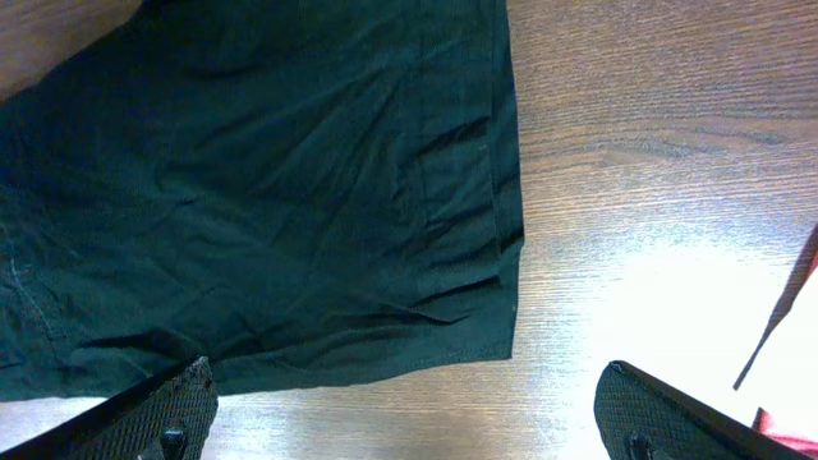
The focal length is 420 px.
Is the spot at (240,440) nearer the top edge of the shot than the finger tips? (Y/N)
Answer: N
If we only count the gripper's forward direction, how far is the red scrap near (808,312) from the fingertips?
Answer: Roughly 14.0 centimeters
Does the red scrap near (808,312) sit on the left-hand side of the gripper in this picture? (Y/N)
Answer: N
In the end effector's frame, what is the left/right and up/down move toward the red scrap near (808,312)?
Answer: Right 24.9 centimeters / down 8.2 centimeters
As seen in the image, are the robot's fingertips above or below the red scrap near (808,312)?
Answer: Below
